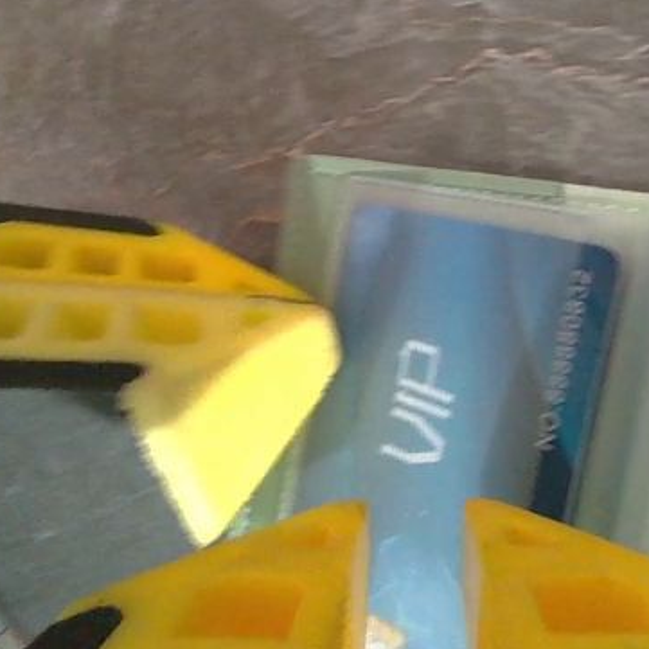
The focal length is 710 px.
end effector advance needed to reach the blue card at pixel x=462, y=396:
2.8 cm.
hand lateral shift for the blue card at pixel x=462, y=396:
0.8 cm right.
